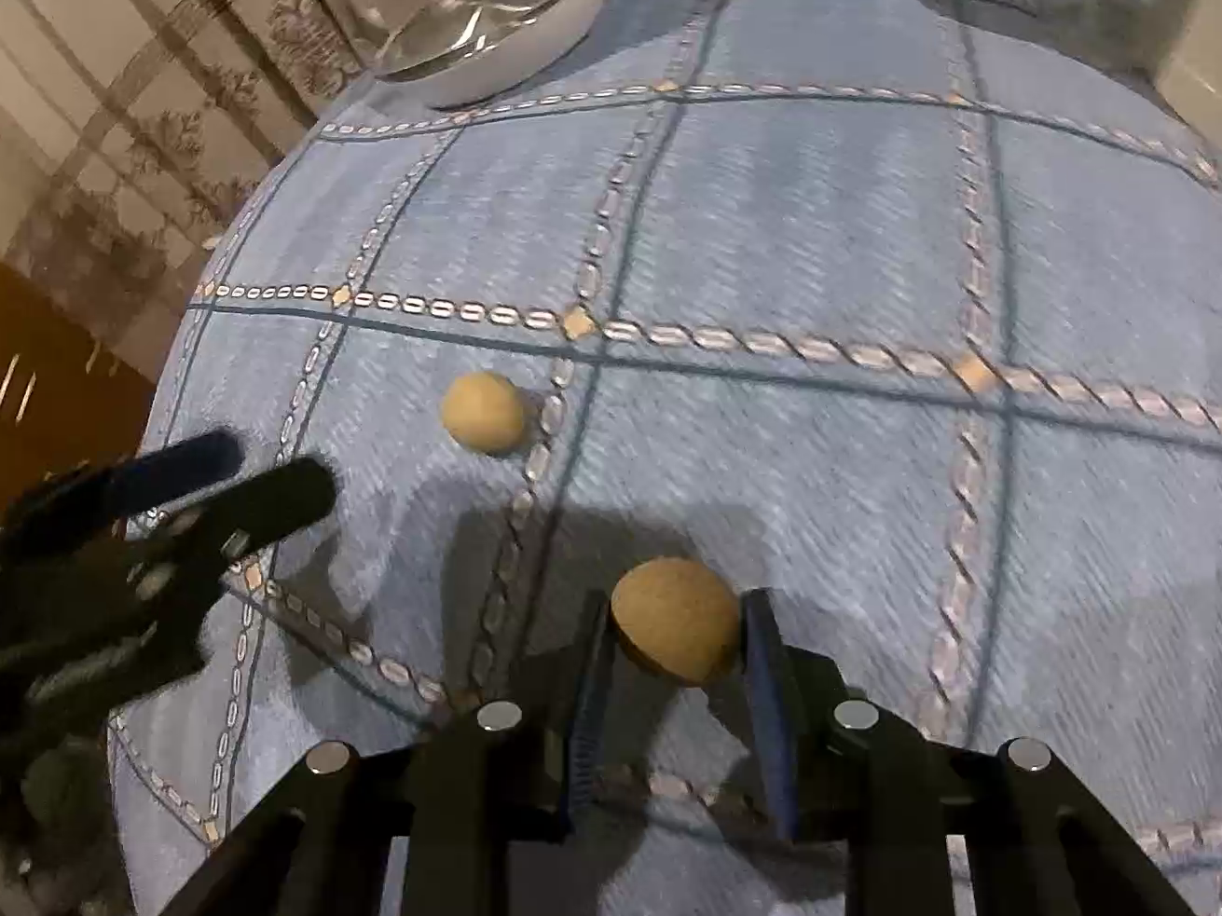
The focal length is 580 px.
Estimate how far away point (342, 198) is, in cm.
24.9
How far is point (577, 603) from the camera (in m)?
0.159
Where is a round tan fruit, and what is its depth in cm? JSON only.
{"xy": [677, 617], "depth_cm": 10.9}
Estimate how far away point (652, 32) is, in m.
0.241
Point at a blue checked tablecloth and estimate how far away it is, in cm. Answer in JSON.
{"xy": [819, 228], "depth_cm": 17.3}
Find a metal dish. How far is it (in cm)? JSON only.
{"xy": [493, 14], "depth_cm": 24.8}
